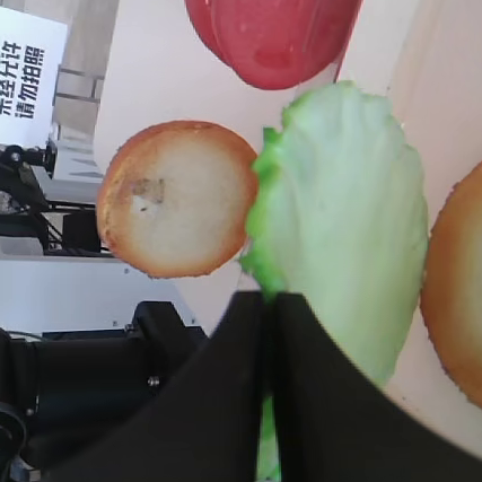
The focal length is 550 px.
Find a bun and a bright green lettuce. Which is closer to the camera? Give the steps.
Bun: pixel (177, 194), depth: about 30.1 cm
Bright green lettuce: pixel (338, 221), depth: about 16.1 cm
Depths: 16.1 < 30.1
Answer: bright green lettuce
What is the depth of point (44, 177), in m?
1.144
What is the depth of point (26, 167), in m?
1.146
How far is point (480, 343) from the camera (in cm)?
18.9
